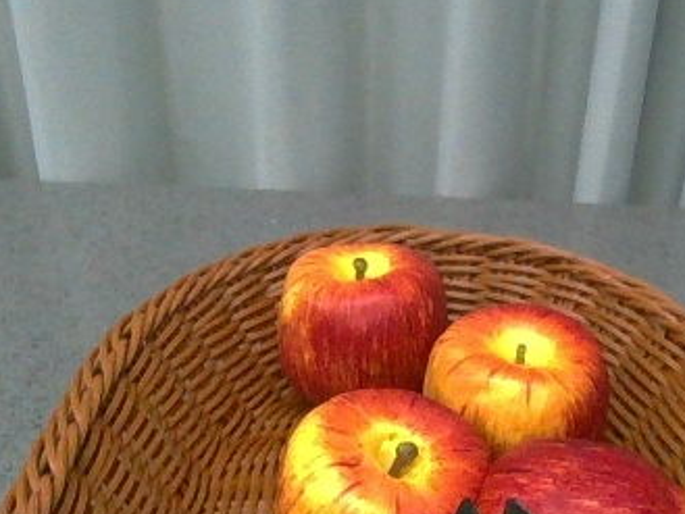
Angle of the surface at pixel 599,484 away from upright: 82°
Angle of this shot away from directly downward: 65°
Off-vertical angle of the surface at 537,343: 74°
